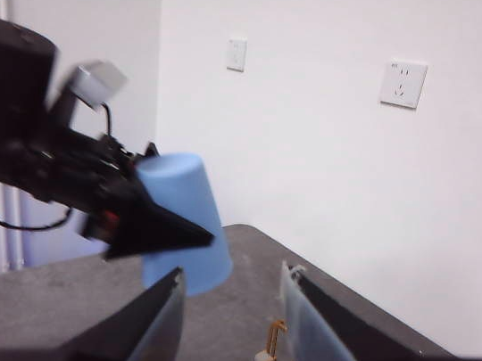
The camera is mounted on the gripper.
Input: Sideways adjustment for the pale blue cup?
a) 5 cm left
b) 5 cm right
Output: a
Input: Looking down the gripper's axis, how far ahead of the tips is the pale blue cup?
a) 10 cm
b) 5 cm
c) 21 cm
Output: c
